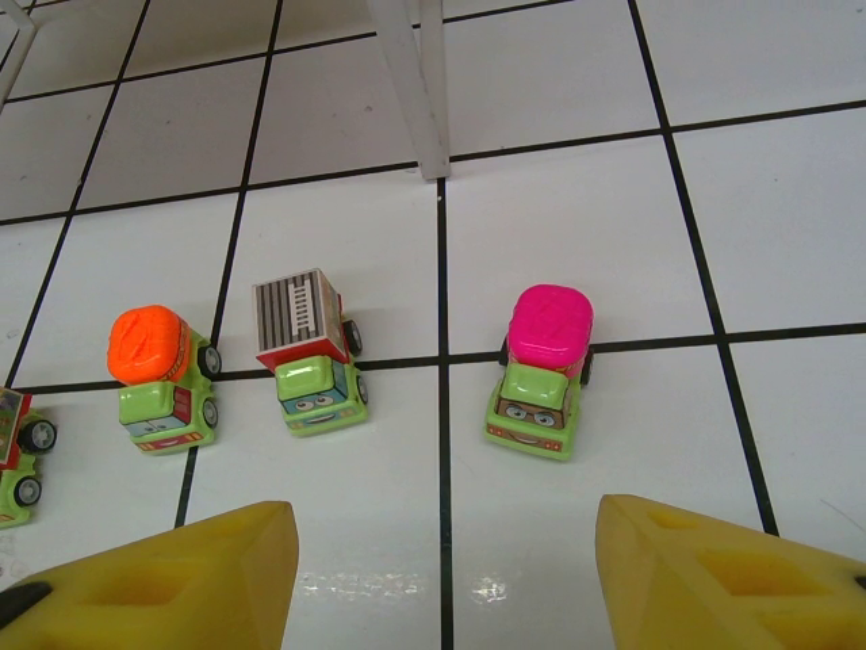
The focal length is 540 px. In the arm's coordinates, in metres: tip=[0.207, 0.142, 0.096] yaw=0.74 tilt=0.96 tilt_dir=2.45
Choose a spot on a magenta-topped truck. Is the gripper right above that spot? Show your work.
Magenta-topped truck: pixel (545, 369)
Where the gripper would land: (499, 565)
Offset right in the image ≈ 0.021 m
Offset up in the image ≈ 0.054 m
Image right, in the arm's axes = (cos(yaw), sin(yaw)) = (cos(0.74), sin(0.74)) = (0.738, 0.674)
Image up, in the arm's axes = (-sin(yaw), cos(yaw)) = (-0.674, 0.738)
Move = offset right * image right + offset up * image up = 0.021 * (0.738, 0.674) + 0.054 * (-0.674, 0.738) = (-0.021, 0.054) m
Target = tip + move = (0.207, 0.142) + (-0.021, 0.054) = (0.186, 0.196) m
Length of the move = sqrt((-0.021)^2 + 0.054^2) = 0.058 m
Lined up (within 0.02 m)? 0.058 >= 0.02, so no
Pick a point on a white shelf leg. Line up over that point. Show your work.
White shelf leg: pixel (413, 81)
Where the gripper would land: (499, 565)
Offset right in the image ≈ -0.014 m
Offset up in the image ≈ 0.158 m
Image right, in the arm's axes = (cos(yaw), sin(yaw)) = (cos(0.74), sin(0.74)) = (0.738, 0.674)
Image up, in the arm's axes = (-sin(yaw), cos(yaw)) = (-0.674, 0.738)
Move = offset right * image right + offset up * image up = -0.014 * (0.738, 0.674) + 0.158 * (-0.674, 0.738) = (-0.117, 0.107) m
Target = tip + move = (0.207, 0.142) + (-0.117, 0.107) = (0.090, 0.249) m
Length of the move = sqrt((-0.117)^2 + 0.107^2) = 0.159 m
Lined up before the move (within 0.02 m)? 0.159 >= 0.02, so no
